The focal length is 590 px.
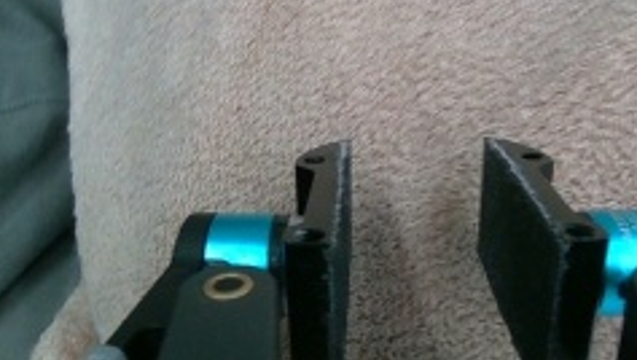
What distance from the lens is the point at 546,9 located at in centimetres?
13.2

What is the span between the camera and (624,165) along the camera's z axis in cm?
11.8

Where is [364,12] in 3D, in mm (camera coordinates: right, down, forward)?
(11, -42, 144)

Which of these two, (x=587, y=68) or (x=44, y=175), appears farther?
(x=44, y=175)

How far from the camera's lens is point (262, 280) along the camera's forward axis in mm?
74

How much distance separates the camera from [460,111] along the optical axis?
0.136m

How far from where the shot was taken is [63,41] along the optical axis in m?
0.273

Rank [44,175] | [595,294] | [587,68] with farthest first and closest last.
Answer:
[44,175], [587,68], [595,294]

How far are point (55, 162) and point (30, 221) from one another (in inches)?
1.06

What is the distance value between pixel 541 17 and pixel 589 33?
12 millimetres

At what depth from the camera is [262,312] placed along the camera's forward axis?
68 mm

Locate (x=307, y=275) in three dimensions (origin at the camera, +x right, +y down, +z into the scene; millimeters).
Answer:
(-1, 12, 76)

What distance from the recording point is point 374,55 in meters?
0.137

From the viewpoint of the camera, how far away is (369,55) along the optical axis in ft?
0.450

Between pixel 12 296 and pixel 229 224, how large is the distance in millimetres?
179

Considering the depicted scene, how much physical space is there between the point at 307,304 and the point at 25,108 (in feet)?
0.725

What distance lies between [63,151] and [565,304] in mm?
230

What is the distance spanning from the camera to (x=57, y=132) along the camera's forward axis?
0.255 m

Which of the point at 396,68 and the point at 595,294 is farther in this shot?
the point at 396,68

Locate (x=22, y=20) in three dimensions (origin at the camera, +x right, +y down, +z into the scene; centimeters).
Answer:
(-13.4, -7.3, 27.2)

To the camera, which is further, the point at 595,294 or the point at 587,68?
the point at 587,68

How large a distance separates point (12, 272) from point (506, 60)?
0.645ft

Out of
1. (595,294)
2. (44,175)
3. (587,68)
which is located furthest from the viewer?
(44,175)
